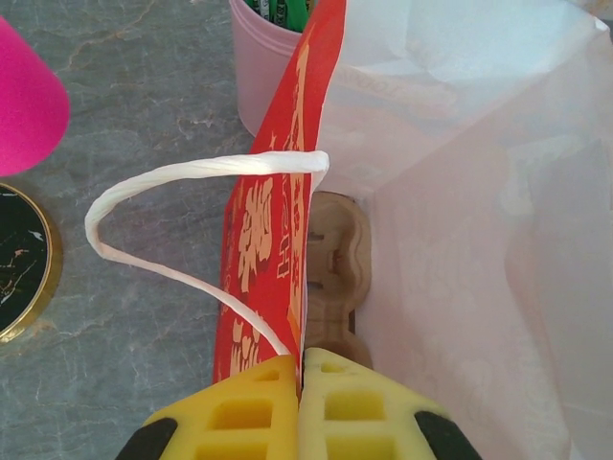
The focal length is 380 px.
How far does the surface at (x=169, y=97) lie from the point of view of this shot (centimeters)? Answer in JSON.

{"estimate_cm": 40}

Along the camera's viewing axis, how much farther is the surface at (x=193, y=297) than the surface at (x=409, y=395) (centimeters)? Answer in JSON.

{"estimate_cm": 28}

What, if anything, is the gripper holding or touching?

The yellow jaws appear to be closed on the edge of the bag's red side.

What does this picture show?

Looking down, it shows an open bag with a red patterned outside, a white interior and a twisted white handle, with a brown moulded carrier inside, pink objects and a round dark item with a gold rim nearby, and yellow gripper jaws at the bottom.

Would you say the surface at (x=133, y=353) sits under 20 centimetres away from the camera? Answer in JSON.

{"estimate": false}

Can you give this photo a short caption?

A yellow gripper at the edge of an open paper bag on a grey surface.

